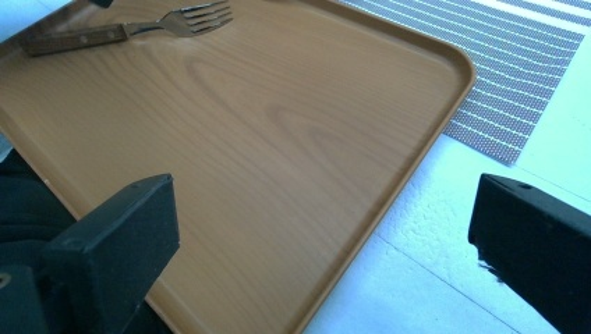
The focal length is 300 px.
[request] If you measured from the camera, how much farther would point (368, 123) be than point (343, 253)? Round it.
[reply] My estimate is 0.04 meters.
[request] Report the depth value at point (209, 134). Round it.
[reply] I'd estimate 0.22 meters.
[request] the depth at point (117, 274)? Round it.
[reply] It's 0.06 meters away.
